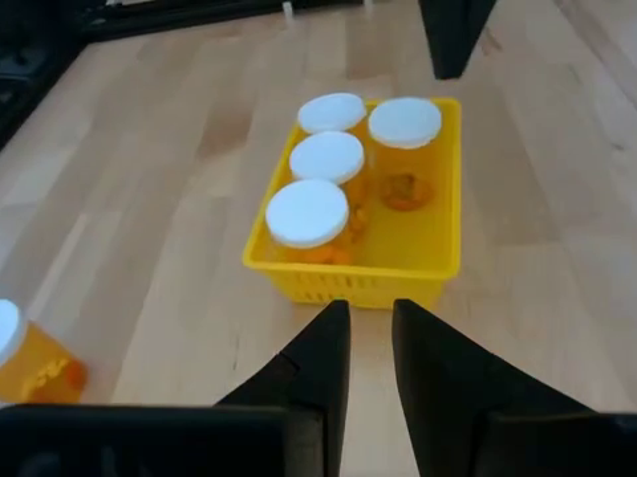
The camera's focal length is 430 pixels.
70 millimeters wide hole, the white cap at (308, 206) pass or not
(yes/no) yes
Farther one, the basket at (409, 251) or the white cap at (308, 206)? Answer in a sentence. Comparing how far the basket at (409, 251) and the white cap at (308, 206) are from the camera, the farther is the basket.
The white cap at (308, 206) and the basket at (409, 251): distance, in mm? Answer in a sentence. Taking depth into account, the white cap at (308, 206) and the basket at (409, 251) are 85 millimeters apart.
